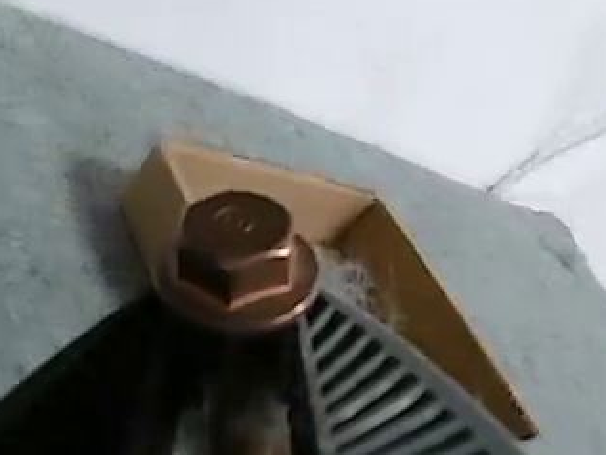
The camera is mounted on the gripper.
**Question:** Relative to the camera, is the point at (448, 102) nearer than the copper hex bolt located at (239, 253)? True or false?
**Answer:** False.

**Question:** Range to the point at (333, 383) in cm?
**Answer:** 10.6

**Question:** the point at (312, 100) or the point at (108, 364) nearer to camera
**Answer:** point at (108, 364)

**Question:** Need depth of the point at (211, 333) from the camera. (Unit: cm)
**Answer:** 11.5

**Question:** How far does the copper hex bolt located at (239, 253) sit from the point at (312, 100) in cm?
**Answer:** 49.6

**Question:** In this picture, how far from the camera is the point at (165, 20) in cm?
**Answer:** 50.4

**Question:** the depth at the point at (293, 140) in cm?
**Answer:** 55.3

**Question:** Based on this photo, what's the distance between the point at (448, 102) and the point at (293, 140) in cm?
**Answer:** 16.4

